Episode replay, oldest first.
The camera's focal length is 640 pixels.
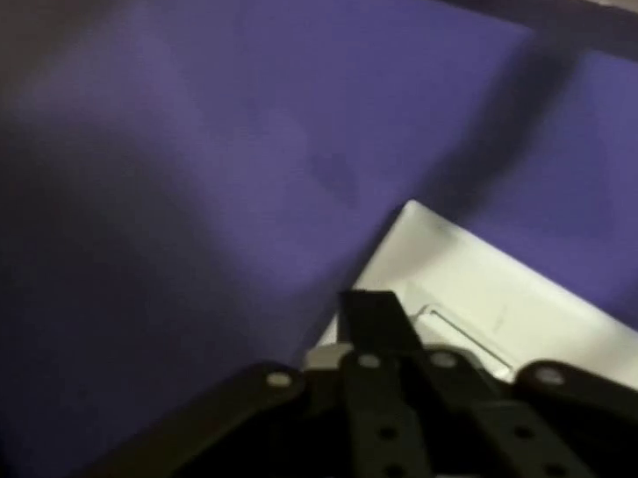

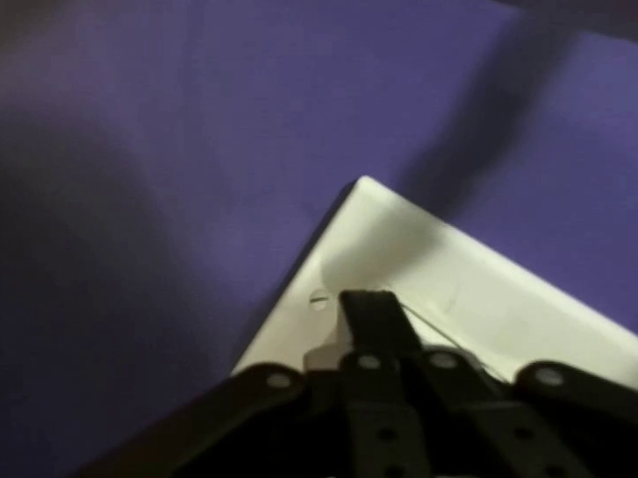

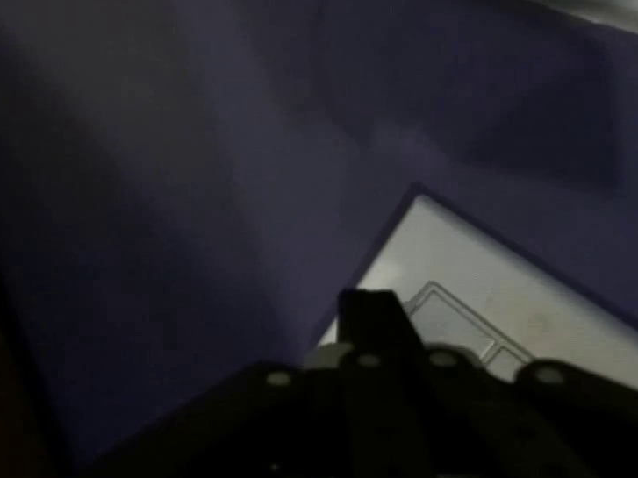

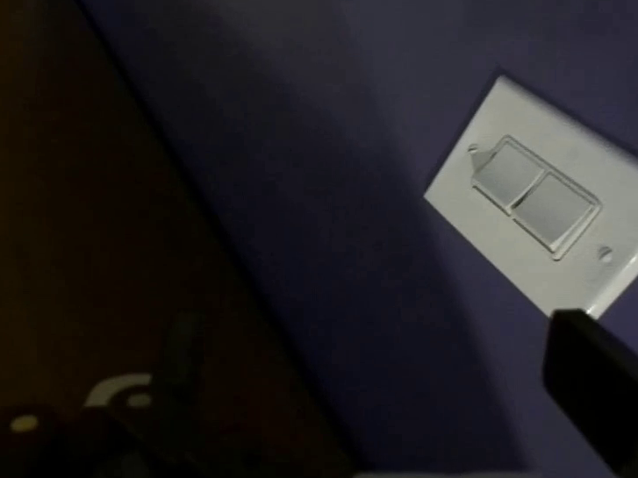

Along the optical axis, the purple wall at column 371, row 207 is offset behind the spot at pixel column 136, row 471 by 313mm.
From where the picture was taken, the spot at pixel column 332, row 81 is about 465mm away.
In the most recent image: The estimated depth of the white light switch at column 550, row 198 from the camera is 322mm.
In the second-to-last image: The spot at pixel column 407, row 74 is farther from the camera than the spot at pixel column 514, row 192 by 42mm.
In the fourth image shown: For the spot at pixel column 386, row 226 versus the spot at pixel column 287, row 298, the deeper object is the spot at pixel column 287, row 298.
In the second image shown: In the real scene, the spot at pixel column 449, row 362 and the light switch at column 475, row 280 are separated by 46mm, point to point.
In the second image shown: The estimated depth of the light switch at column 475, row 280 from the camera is 171mm.
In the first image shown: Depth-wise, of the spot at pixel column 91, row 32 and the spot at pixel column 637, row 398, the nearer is the spot at pixel column 637, row 398.
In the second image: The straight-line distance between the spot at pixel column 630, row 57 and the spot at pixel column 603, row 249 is 49mm.
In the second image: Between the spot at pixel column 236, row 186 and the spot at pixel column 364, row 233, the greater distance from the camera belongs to the spot at pixel column 236, row 186.
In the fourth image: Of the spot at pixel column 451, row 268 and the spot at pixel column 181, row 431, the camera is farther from the spot at pixel column 451, row 268.
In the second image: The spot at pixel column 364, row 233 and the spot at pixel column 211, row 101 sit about 91mm from each other.
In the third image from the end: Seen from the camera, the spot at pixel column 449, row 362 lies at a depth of 129mm.
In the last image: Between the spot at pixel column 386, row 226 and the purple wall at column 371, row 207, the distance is 20mm.
